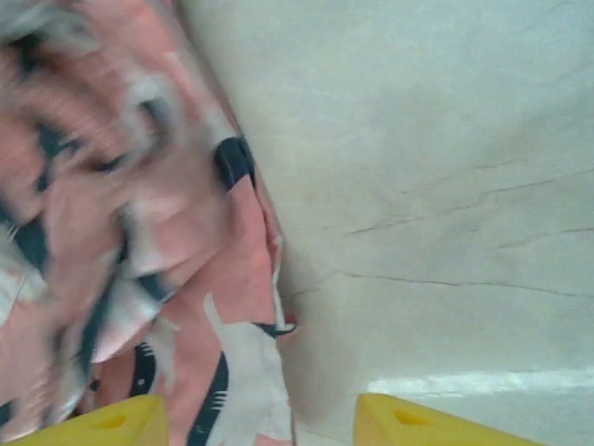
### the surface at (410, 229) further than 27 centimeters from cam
No.

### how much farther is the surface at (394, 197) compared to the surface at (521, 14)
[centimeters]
3.3 centimeters.

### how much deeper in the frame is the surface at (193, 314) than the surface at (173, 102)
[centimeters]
3.4 centimeters.

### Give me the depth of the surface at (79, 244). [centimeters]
21.4 centimeters.

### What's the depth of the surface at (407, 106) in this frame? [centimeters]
15.7 centimeters.

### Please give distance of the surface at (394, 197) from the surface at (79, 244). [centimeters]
14.0 centimeters.

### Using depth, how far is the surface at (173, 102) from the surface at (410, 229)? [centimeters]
10.5 centimeters.

